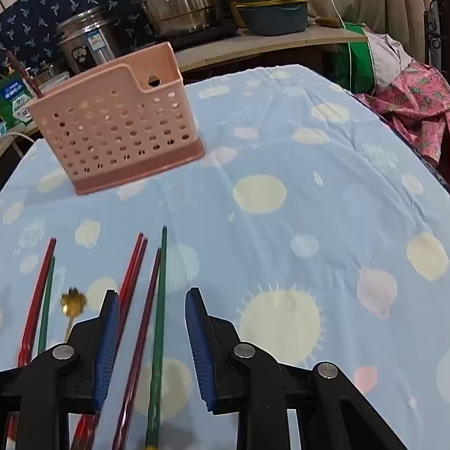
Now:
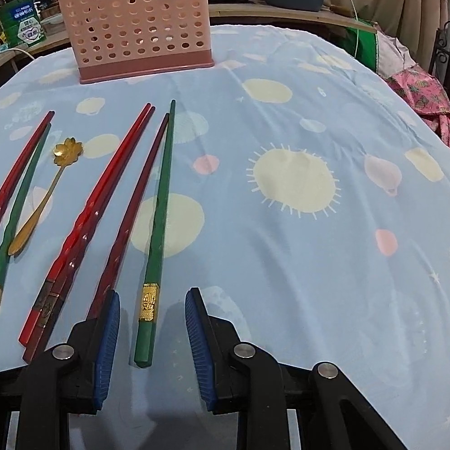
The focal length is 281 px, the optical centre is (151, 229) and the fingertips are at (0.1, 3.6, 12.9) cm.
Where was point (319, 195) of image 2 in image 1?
[303, 343]
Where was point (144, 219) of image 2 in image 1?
[143, 385]
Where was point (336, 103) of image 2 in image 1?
[333, 192]
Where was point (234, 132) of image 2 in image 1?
[223, 273]
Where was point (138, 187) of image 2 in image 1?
[137, 352]
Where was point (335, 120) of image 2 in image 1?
[331, 221]
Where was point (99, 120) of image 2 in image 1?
[97, 256]
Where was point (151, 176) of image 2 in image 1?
[147, 337]
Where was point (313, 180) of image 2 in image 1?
[298, 325]
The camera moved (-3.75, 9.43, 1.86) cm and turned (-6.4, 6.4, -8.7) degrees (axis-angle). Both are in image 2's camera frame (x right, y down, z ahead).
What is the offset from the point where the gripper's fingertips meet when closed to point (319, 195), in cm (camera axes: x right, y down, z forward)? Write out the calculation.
Match in image 1: (303, 343)
Lens distortion: too large to triangulate
Estimated depth ≈ 15.7 cm
Right of the camera ≈ 10.9 cm
Down from the camera ≈ -2.2 cm
Offset = (right, down, depth) − fingertips = (10.9, -2.2, 15.7) − (0.1, 3.6, 12.9) = (10.8, -5.8, 2.8) cm
Between the fingers? no
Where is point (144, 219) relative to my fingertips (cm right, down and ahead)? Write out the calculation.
Match in image 1: (143, 385)
Lens distortion: too large to triangulate
Estimated depth ≈ 17.1 cm
Right of the camera = (x − centre x) × depth / focal length = (144 − 151) × 17.1 / 281 = -0.4 cm
Down from the camera = (y − centre y) × depth / focal length = (219 − 229) × 17.1 / 281 = -0.6 cm
Offset = (right, down, depth) − fingertips = (-0.4, -0.6, 17.1) − (0.1, 3.6, 12.9) = (-0.5, -4.2, 4.2) cm
Between the fingers? no
